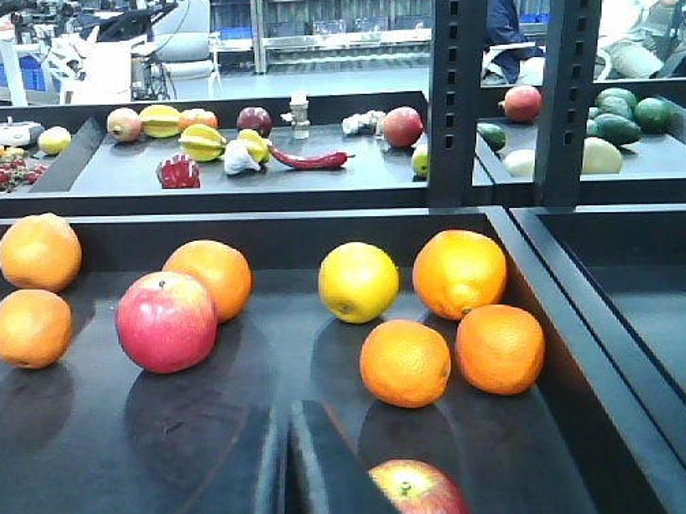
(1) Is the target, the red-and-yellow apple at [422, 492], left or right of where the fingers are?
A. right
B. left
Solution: A
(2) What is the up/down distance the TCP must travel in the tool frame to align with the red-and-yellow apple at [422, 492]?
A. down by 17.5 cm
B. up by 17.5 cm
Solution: A
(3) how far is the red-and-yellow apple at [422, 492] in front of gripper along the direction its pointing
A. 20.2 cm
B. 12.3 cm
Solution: A
